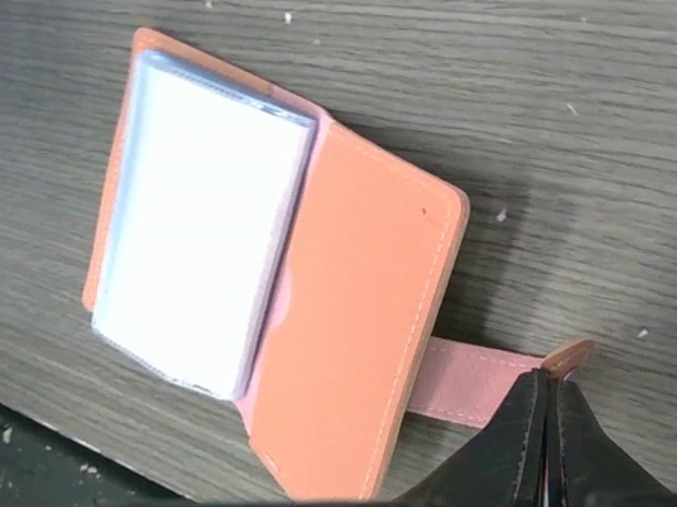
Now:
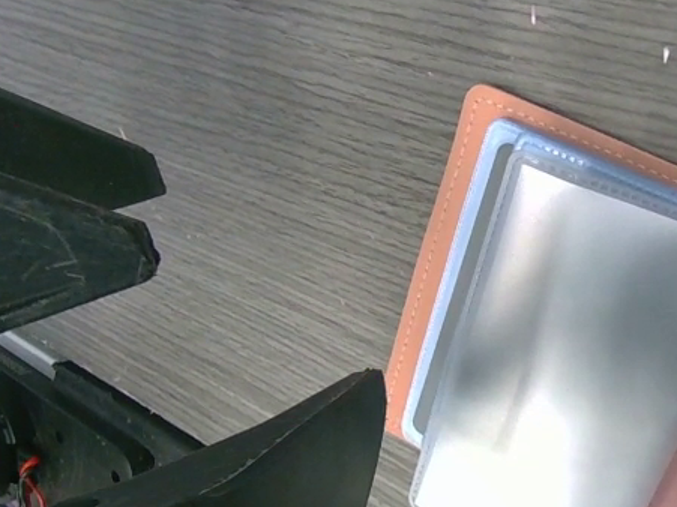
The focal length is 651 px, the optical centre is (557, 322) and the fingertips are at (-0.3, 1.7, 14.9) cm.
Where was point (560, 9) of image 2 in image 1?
out of view
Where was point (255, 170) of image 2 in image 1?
[36, 149]
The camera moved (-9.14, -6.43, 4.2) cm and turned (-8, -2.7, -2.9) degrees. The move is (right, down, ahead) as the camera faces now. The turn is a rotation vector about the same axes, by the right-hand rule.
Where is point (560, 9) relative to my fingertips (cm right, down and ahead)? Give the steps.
Same point in image 1: out of view, so can't triangulate
Estimated depth ≈ 15.1 cm
Right of the camera = (x - centre x) · depth / focal length = (560 - 557) · 15.1 / 651 = 0.1 cm
Down from the camera = (y - centre y) · depth / focal length = (9 - 322) · 15.1 / 651 = -7.3 cm
Offset = (right, down, depth) - fingertips = (0.1, -7.3, 15.1) - (-0.3, 1.7, 14.9) = (0.4, -9.0, 0.2) cm
If I closed now, would that point be between the fingertips? no
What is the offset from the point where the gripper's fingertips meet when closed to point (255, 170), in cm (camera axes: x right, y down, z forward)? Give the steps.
Same point in image 1: (36, 149)
Lens distortion: small
Corrected for the turn = (36, 149) rotated by (8, 2.7, 2.9) degrees = (72, 29)
Parallax in x = 72 - 255 = -183 px
Pixels from centre = 72 - 557 = -485 px
Depth = (focal length · move right - pixels from centre · move ahead) / parallax = (651 · (-9.14) - (-485) · 4.2) / (-183) = (-5950.14 - (-2037)) / (-183) = -3913.14 / (-183) = 21.4 cm
Right of the camera = (x - centre x) · depth / focal length = (255 - 557) · 21.4 / 651 = -9.9 cm
Down from the camera = (y - centre y) · depth / focal length = (170 - 322) · 21.4 / 651 = -5.0 cm
Offset = (right, down, depth) - fingertips = (-9.9, -5.0, 21.4) - (-0.3, 1.7, 14.9) = (-9.6, -6.7, 6.5) cm
If I closed now, would that point be between the fingertips? no
